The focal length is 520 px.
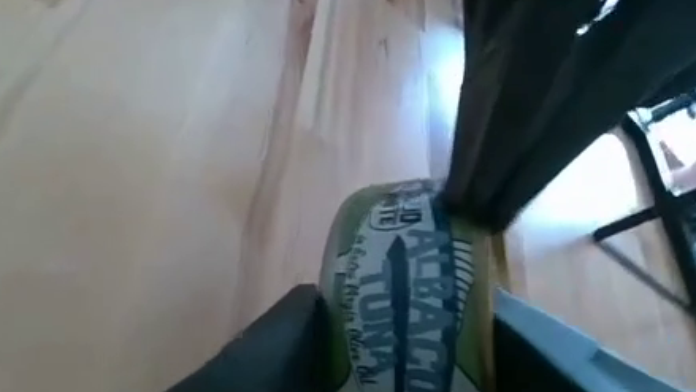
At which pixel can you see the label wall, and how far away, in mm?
[409,327], 86 mm

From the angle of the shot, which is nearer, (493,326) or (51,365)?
(493,326)

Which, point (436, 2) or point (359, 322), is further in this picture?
point (436, 2)

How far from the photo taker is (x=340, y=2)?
30.0 cm

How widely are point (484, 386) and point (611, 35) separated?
2.80 inches

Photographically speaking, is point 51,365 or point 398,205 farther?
point 51,365

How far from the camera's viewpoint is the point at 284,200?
0.658 ft

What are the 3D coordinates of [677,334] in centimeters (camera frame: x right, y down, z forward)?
(30.6, 12.8, 46.6)

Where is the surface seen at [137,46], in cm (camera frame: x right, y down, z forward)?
(-7.4, -5.2, 18.5)

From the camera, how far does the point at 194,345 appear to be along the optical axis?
150 mm

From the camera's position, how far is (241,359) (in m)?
0.071

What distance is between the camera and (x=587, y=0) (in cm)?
9.8

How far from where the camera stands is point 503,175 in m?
0.095

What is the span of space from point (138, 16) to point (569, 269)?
312 millimetres

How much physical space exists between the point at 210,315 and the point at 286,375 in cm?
9.6

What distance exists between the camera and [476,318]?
0.084 meters

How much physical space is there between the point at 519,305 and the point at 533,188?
2.2 cm

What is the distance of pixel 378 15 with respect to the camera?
326 mm
